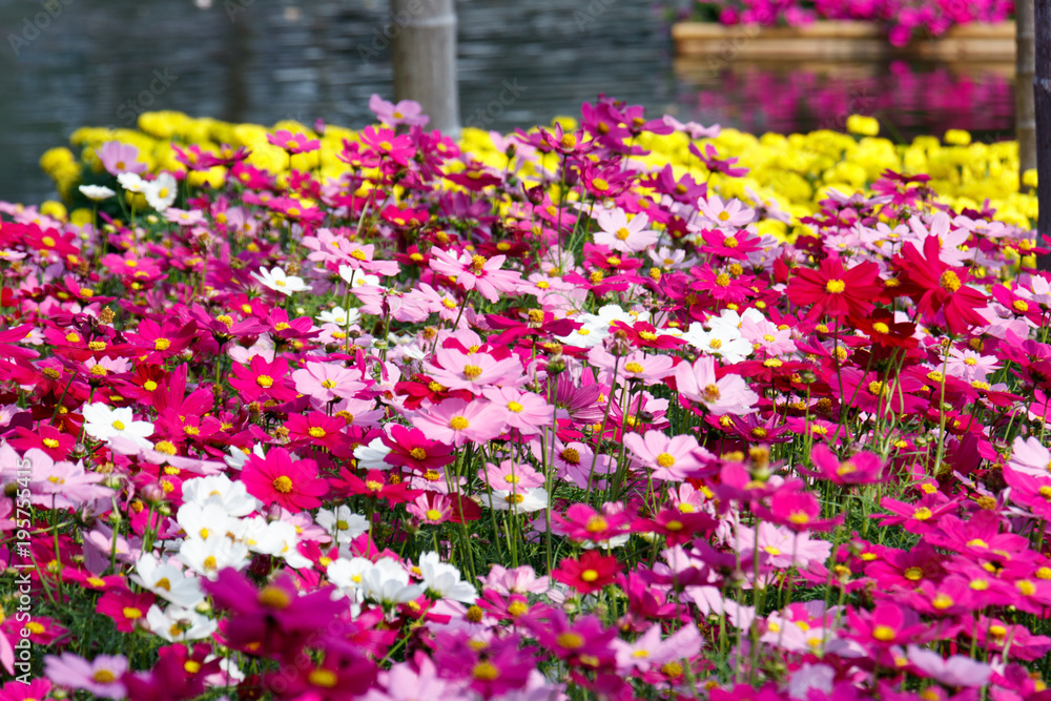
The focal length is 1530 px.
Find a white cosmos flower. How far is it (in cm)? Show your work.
Position in the image: (220, 494)
Endpoints: (183, 486), (261, 504)
Apparent size = sqrt((261 - 183)**2 + (504 - 486)**2) = 80 px
Actual size ~ 5.6 cm
Distance = focal length * actual size / apparent size = 1530 * 5.6 / 80 = 107.1 cm
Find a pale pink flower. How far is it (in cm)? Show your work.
Position in the image: (460, 421)
Endpoints: (412, 421), (506, 420)
Apparent size = sqrt((506 - 412)**2 + (421 - 420)**2) = 94 px
Actual size ~ 6.7 cm
Distance = focal length * actual size / apparent size = 1530 * 6.7 / 94 = 109.1 cm
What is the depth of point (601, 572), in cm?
104.0
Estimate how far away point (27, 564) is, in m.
1.110
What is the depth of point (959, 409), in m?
1.371
